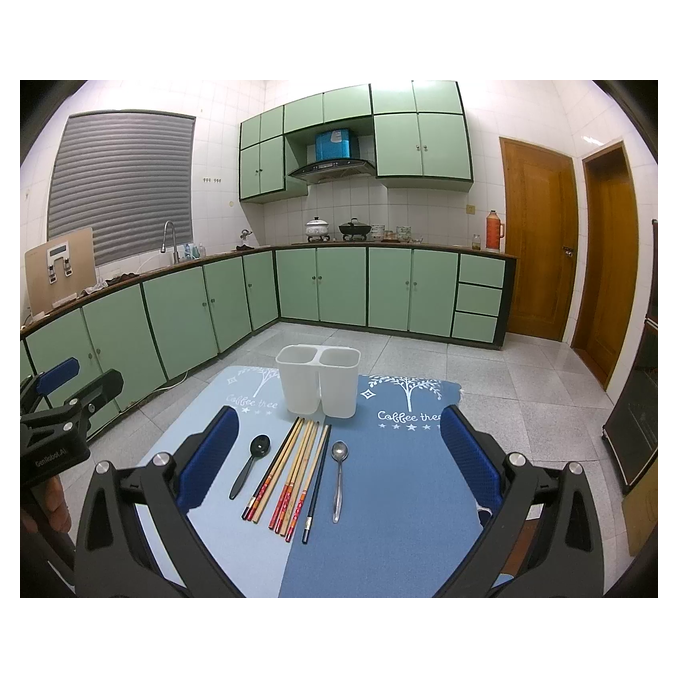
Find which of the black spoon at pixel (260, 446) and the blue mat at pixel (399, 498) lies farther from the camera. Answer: the black spoon
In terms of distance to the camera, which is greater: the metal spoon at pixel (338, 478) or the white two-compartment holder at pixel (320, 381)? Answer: the white two-compartment holder
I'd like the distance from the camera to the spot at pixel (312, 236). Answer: approximately 223cm
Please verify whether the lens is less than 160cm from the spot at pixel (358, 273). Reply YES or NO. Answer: NO
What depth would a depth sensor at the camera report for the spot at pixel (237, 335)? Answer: approximately 194cm
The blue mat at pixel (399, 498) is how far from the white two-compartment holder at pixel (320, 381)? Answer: approximately 25cm
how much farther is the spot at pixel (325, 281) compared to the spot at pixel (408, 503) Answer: approximately 186cm
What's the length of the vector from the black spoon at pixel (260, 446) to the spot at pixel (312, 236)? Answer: approximately 221cm
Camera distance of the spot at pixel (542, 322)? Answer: approximately 191cm
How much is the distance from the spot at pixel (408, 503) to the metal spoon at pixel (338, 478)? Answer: approximately 11cm
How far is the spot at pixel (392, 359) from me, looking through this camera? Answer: approximately 171cm
